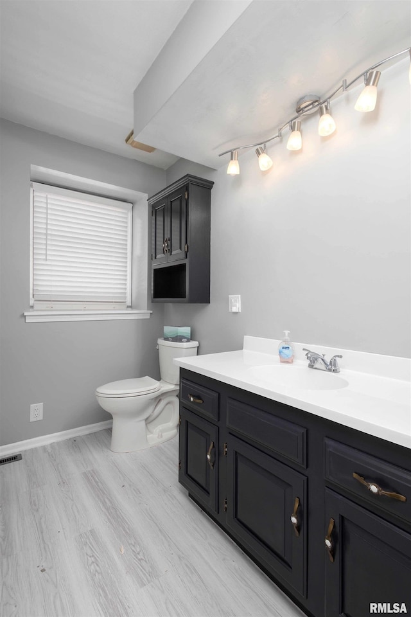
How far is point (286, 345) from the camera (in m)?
1.676
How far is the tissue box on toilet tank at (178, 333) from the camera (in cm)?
268.4
